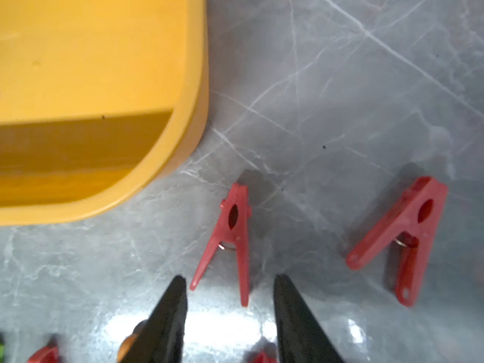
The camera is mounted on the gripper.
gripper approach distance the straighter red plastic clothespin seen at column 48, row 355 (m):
0.010
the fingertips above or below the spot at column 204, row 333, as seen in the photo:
above
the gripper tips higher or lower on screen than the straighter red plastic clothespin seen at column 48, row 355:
higher
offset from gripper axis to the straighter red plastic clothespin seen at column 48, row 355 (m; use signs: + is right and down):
[-0.095, 0.066]
